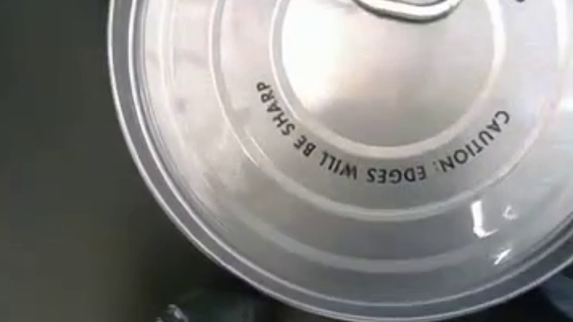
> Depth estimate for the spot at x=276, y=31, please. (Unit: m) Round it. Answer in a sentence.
The distance between the lens and the spot at x=276, y=31 is 0.08 meters.
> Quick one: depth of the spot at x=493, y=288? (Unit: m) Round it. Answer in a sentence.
From where the picture was taken, the spot at x=493, y=288 is about 0.07 meters away.
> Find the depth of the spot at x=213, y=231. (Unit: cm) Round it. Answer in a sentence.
In this image, the depth of the spot at x=213, y=231 is roughly 8 centimeters.
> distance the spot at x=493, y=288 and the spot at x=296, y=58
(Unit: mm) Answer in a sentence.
The direct distance between the spot at x=493, y=288 and the spot at x=296, y=58 works out to 44 millimeters.
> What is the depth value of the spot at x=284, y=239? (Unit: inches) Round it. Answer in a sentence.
Measured from the camera, the spot at x=284, y=239 is 3 inches away.
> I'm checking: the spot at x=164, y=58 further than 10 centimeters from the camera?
no
